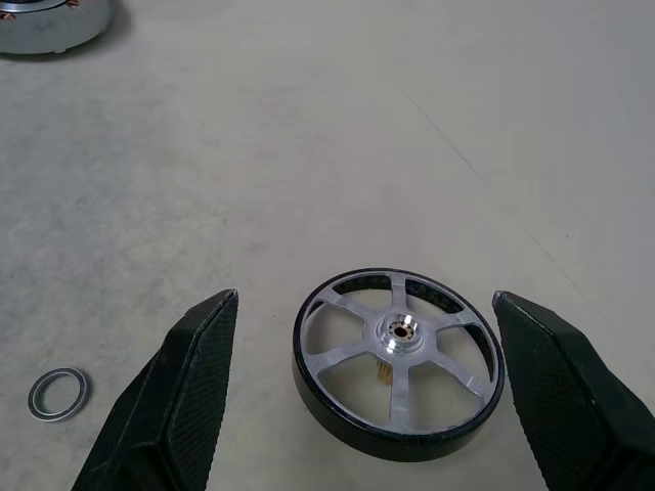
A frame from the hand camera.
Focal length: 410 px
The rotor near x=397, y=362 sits 13.1cm from the camera.
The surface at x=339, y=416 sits 11.7cm from the camera.
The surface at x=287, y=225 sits 18.8cm from the camera.
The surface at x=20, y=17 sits 23.3cm from the camera.
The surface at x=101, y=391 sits 13.4cm from the camera.
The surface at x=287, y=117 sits 23.6cm from the camera.
